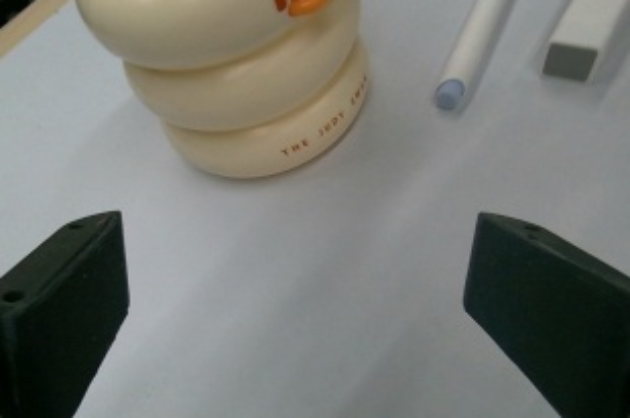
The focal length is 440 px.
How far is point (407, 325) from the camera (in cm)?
15.8
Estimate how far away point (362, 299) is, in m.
0.17
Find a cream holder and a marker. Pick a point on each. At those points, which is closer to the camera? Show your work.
Cream holder: pixel (250, 84), depth ≈ 15.6 cm
Marker: pixel (482, 27), depth ≈ 20.4 cm
Comparison: 15.6 < 20.4
Closer: cream holder
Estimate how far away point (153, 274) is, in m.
0.20
